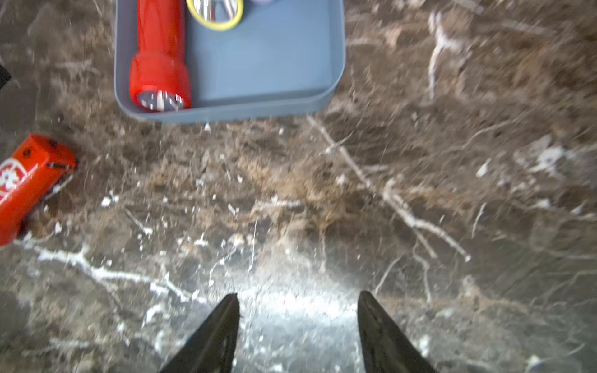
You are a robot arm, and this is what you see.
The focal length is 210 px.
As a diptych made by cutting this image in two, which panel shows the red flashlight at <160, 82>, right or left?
left
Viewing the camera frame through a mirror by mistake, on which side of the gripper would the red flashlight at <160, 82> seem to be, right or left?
right
